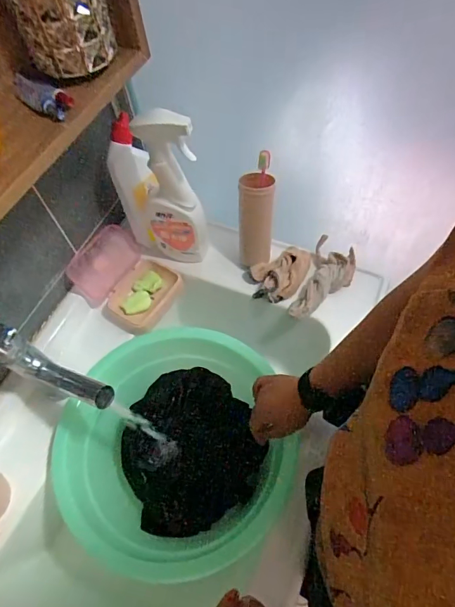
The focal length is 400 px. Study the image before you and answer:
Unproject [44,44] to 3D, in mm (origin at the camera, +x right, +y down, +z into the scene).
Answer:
(-186, -264, 410)

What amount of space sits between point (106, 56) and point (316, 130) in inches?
11.09

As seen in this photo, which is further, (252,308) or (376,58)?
(252,308)

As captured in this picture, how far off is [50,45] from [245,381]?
0.50 m

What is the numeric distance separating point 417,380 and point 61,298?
0.61 metres

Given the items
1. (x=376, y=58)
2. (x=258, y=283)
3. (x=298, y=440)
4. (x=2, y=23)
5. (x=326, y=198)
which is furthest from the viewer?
(x=258, y=283)

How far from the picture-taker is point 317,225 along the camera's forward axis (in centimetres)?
68.5

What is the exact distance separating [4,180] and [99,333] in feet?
1.25

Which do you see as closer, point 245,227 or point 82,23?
point 82,23

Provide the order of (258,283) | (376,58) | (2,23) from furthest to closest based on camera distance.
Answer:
(258,283) → (376,58) → (2,23)

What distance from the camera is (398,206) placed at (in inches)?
23.63

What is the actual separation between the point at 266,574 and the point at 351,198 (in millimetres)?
529

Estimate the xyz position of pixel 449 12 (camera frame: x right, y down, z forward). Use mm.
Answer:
(223, -292, 405)

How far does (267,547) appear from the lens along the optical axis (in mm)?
507

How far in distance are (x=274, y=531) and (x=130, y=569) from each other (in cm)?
18.0

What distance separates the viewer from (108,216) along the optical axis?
694 mm

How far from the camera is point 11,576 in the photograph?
0.56 meters

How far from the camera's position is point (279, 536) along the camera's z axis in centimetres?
51.5

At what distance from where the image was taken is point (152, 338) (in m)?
0.65

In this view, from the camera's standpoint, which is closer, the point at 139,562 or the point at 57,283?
the point at 139,562

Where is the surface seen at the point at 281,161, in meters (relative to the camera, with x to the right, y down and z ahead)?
(0.082, -0.214, 0.608)

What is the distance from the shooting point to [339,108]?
0.52 meters

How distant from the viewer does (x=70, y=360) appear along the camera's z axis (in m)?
0.69
